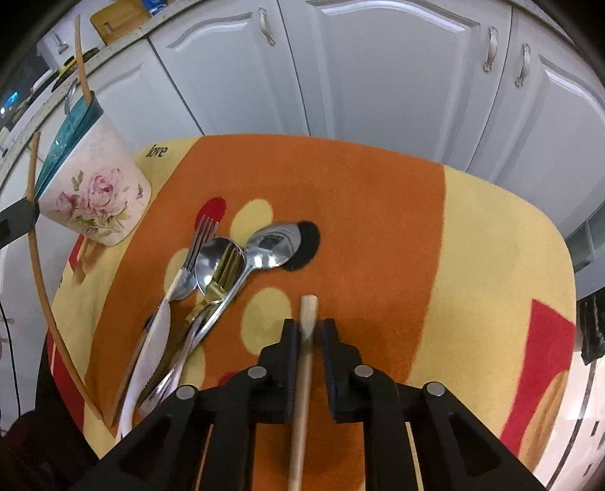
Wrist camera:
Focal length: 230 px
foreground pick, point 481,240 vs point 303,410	Point 303,410
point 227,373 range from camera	4.9 inches
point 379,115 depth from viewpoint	17.4 inches
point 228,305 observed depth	5.6 inches
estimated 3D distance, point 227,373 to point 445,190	7.7 inches
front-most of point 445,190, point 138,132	Point 445,190
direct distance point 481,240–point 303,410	6.1 inches
